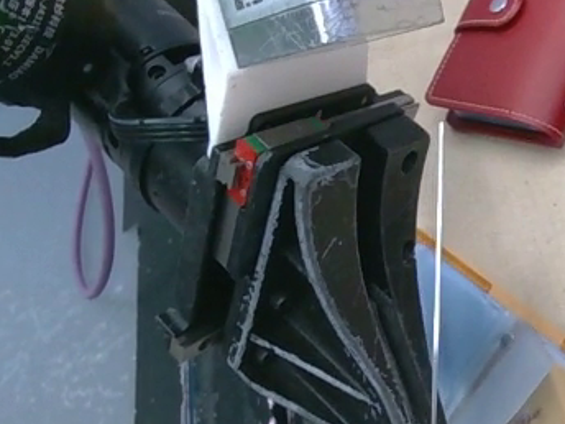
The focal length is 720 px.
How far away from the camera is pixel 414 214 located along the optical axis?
9.37 inches

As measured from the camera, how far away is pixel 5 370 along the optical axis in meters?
0.596

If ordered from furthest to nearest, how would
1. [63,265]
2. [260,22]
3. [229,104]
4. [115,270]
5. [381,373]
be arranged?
[63,265]
[115,270]
[381,373]
[229,104]
[260,22]

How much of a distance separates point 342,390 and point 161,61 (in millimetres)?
128

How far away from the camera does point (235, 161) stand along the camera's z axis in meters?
0.204

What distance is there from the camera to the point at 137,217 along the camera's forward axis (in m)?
0.539

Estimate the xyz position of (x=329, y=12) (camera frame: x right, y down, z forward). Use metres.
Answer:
(0.012, -0.046, 0.171)

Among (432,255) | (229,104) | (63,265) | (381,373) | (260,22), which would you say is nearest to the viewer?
(260,22)

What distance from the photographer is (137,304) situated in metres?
0.497

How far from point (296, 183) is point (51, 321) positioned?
0.419 metres

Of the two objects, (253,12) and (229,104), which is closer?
(253,12)

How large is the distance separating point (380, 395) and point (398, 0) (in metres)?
0.123

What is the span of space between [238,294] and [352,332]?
4.2cm

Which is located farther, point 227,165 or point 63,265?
point 63,265

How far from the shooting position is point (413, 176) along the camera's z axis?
0.231 meters

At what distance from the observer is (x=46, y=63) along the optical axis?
0.778 feet

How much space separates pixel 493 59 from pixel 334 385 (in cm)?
17.2

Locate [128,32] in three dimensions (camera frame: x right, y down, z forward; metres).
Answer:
(-0.049, -0.060, 0.265)

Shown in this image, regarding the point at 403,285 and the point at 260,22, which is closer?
the point at 260,22

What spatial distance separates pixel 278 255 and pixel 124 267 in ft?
1.050

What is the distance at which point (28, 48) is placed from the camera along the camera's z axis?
9.08 inches

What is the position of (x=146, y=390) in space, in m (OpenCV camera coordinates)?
(-0.080, 0.109, 0.454)

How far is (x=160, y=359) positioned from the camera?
0.456 m
